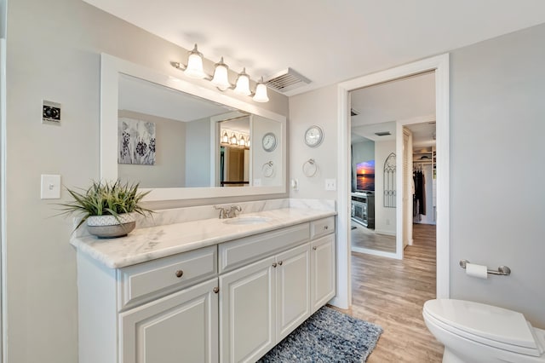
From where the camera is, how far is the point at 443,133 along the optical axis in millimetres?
1758

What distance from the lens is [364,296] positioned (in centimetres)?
249

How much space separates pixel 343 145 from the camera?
7.39 ft

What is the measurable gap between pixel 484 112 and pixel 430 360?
174 cm

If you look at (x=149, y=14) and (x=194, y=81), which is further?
(x=194, y=81)

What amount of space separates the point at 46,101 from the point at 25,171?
350mm

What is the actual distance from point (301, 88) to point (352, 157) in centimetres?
468

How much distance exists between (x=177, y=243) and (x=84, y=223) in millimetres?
570

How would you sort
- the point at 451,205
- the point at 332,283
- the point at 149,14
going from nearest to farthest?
the point at 149,14 → the point at 451,205 → the point at 332,283

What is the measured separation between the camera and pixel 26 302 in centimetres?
108

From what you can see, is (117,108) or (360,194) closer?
(117,108)

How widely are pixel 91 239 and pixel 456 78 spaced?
256cm

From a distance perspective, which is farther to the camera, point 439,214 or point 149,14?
point 439,214

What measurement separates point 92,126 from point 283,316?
169 cm

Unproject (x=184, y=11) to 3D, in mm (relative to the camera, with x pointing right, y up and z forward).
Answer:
(-510, 983, 1354)

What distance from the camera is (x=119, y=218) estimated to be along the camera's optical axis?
1.13m

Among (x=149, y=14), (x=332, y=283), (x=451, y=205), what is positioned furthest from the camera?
(x=332, y=283)

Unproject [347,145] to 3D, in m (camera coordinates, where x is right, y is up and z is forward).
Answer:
(0.73, 0.35, 2.28)

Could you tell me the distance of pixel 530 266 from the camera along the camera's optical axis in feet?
4.90

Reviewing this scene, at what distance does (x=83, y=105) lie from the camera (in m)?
1.26

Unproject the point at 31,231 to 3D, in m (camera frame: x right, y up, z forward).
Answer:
(-1.13, -0.23, 1.10)

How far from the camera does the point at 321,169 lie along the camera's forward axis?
2.40m

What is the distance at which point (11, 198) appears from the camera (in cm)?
104
